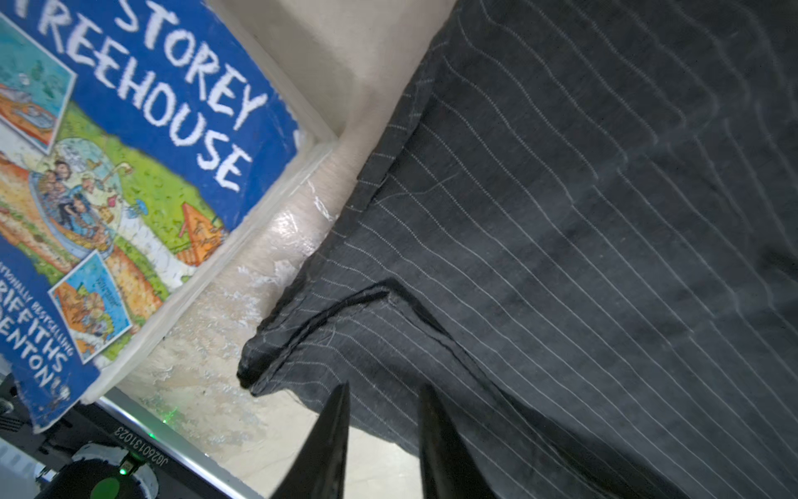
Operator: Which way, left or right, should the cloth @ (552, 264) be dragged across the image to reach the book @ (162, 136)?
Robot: Left.
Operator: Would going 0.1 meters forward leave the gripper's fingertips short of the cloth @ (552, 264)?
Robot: Nope.
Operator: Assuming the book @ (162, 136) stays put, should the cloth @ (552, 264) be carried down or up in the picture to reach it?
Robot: Up.
